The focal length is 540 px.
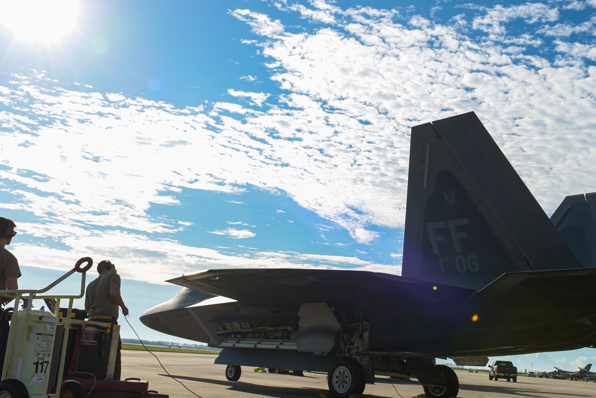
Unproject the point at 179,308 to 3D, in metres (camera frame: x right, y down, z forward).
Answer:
(-3.42, 3.15, 15.56)

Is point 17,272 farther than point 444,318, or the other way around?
point 444,318

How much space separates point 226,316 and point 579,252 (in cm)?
809

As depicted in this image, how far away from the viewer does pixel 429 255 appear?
404 inches

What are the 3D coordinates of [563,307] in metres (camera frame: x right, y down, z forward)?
(3.91, 1.59, 7.82)

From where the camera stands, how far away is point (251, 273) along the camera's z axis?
366 inches

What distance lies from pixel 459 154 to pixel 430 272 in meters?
2.30

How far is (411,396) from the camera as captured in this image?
1280cm

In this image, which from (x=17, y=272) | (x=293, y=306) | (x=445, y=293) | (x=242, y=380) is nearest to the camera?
(x=17, y=272)

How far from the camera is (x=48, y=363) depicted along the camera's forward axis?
4660mm

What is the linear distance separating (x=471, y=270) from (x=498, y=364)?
3248 cm

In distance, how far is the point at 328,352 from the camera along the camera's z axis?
1037 centimetres

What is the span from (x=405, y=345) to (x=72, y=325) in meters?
6.00

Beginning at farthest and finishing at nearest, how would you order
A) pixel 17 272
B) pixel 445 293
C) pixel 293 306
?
pixel 293 306
pixel 445 293
pixel 17 272

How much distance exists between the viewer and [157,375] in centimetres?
1479

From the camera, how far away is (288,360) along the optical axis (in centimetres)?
1138

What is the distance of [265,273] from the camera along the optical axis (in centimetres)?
921

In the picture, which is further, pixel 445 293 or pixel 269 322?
pixel 269 322

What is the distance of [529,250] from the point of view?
896cm

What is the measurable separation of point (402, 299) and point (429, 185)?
2262 millimetres

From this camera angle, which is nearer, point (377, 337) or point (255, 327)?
point (377, 337)

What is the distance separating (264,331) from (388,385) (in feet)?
26.5

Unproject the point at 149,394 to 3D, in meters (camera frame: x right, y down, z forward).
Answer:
(-1.76, 2.33, 6.43)
